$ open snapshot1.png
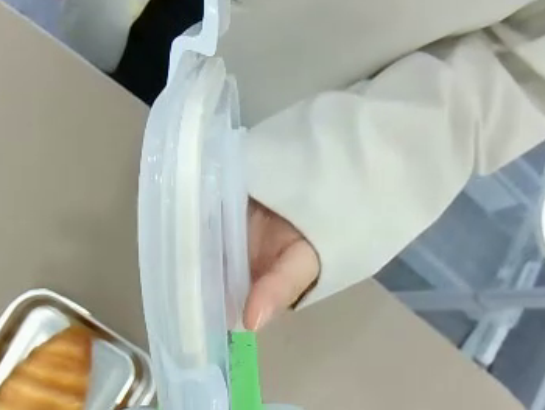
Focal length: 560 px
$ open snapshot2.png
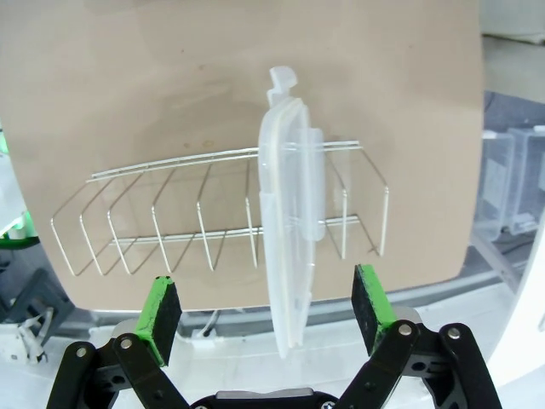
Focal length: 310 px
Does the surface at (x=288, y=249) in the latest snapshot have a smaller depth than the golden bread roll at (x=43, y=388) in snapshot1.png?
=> yes
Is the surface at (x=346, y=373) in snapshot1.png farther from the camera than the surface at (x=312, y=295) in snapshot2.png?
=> yes
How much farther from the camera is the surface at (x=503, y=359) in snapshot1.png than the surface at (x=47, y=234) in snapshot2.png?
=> 1303 millimeters
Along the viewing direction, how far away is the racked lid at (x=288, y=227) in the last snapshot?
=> 176 millimeters
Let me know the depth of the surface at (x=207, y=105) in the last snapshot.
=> 290 millimeters
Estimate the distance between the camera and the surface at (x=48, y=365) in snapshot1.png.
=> 394 millimeters
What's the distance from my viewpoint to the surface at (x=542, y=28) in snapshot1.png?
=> 354 millimeters
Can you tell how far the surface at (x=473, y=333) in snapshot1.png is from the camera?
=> 1637 millimeters
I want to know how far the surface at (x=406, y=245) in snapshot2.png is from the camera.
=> 362 millimeters
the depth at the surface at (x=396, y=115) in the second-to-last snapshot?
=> 356 millimeters
